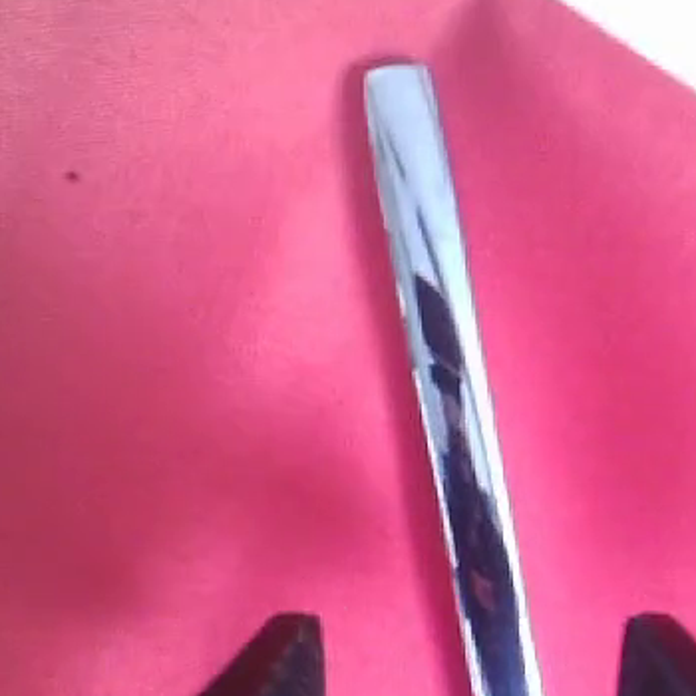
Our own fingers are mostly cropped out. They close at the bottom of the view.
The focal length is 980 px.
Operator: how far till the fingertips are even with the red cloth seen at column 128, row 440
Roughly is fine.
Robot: Roughly 1 inch.
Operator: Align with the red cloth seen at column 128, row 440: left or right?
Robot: Looks like left.
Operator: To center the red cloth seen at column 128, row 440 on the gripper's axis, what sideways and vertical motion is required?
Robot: It's 4.8 cm left and 2.2 cm up.
